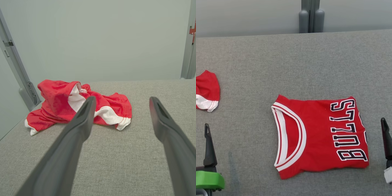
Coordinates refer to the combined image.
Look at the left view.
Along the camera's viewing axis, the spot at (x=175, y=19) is 0.544 m out.
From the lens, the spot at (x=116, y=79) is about 0.783 m away.
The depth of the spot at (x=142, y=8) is 0.562 m.
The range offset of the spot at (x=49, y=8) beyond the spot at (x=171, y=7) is 0.147 m.
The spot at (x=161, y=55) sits 0.642 m from the camera.
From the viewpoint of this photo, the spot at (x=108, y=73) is 0.778 m away.
